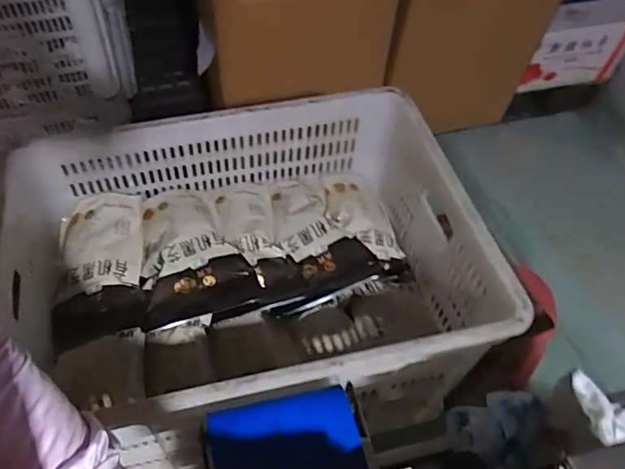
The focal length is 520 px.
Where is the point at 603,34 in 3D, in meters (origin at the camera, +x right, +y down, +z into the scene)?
(0.898, -0.621, 1.691)

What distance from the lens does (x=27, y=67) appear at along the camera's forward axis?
1092mm

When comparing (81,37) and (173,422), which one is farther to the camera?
(81,37)

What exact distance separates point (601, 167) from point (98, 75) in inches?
63.62

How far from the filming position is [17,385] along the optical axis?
328 millimetres

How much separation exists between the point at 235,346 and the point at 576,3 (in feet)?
5.09

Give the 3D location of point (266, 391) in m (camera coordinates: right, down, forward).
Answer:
(-0.048, 0.160, 0.533)

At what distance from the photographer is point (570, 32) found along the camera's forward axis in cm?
158.7

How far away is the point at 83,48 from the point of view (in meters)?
1.08

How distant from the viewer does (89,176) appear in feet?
2.56

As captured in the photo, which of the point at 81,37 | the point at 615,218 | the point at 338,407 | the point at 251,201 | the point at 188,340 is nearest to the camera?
the point at 338,407

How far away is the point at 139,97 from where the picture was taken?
174.9 centimetres

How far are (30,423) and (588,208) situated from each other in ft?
6.27

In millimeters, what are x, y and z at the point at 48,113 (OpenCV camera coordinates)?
(-627, -287, 1188)

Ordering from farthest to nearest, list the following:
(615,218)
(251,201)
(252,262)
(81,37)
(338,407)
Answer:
(615,218)
(81,37)
(251,201)
(252,262)
(338,407)

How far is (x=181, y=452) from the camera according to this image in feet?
2.18

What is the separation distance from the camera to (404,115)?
30.74 inches

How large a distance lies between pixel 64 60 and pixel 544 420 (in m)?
1.11

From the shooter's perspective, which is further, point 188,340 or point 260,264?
point 260,264

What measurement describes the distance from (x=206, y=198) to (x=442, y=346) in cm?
45.9

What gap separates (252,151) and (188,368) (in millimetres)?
353

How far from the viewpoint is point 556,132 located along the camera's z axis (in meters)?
1.89

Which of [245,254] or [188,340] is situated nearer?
[188,340]
